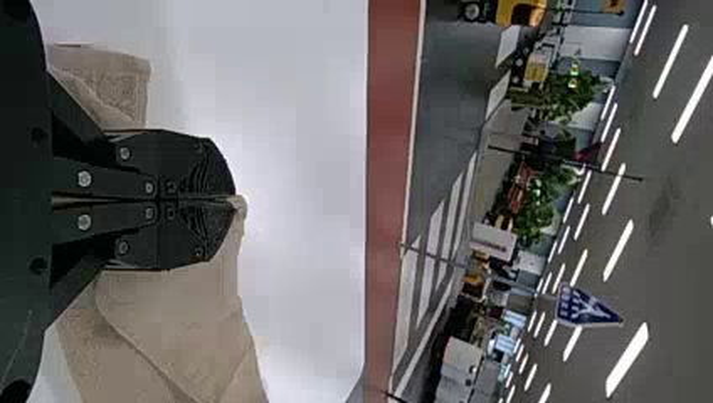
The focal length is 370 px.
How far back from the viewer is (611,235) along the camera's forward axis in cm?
706.0

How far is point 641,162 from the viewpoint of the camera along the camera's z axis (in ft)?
21.48

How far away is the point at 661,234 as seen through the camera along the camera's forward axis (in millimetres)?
4670

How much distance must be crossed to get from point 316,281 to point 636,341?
5343 millimetres

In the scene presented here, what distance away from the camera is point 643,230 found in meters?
5.42

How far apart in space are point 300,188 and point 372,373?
14.326 ft

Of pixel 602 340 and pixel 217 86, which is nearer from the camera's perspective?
pixel 217 86

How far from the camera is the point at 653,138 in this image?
6.30 metres

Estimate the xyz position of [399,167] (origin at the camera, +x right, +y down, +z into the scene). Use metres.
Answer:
(0.381, -0.294, 3.254)

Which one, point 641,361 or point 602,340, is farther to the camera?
point 602,340

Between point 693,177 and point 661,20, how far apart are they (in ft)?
20.97

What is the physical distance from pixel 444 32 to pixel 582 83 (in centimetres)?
669.2

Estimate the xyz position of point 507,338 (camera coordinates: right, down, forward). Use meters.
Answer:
(4.745, 4.379, 11.431)

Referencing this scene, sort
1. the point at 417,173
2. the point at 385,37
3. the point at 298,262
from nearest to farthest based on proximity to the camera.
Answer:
the point at 298,262 < the point at 385,37 < the point at 417,173

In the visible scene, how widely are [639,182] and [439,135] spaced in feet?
14.82

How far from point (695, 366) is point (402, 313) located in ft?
9.47

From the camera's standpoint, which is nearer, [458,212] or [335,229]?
[335,229]

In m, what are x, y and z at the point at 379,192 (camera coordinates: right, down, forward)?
(0.184, -0.063, 2.977)

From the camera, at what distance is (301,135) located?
492 millimetres

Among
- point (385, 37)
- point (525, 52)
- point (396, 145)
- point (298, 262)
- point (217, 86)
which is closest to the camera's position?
point (217, 86)

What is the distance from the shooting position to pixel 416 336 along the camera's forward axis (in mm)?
6154

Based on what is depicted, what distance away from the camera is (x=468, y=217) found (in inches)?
300.84

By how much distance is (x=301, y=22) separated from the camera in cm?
42.8
